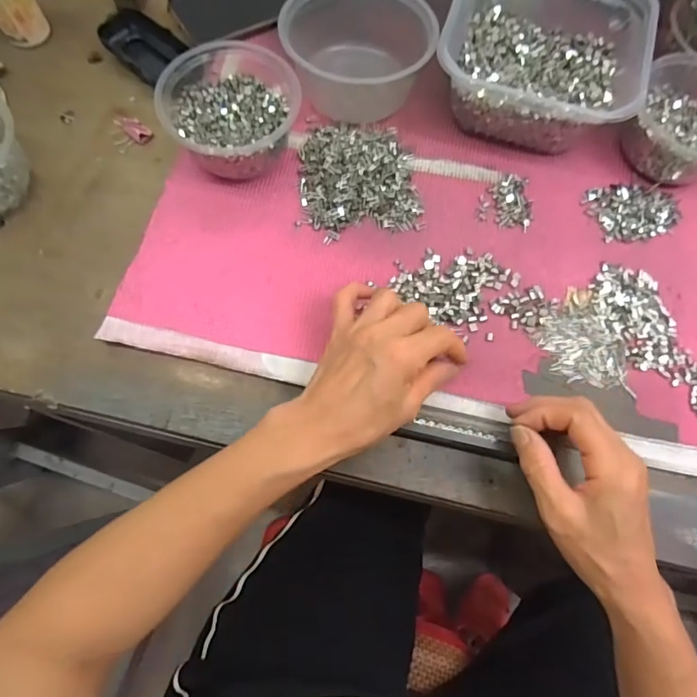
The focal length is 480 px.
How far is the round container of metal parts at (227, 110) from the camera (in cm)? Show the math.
Edge pixels: (154, 107), (300, 107)
True span ≈ 12.9 cm
Span in pixels = 300 − 154 = 146 px
Depth = focal length × true span / span in pixels = 480 × 12.9 / 146 = 42.4 cm
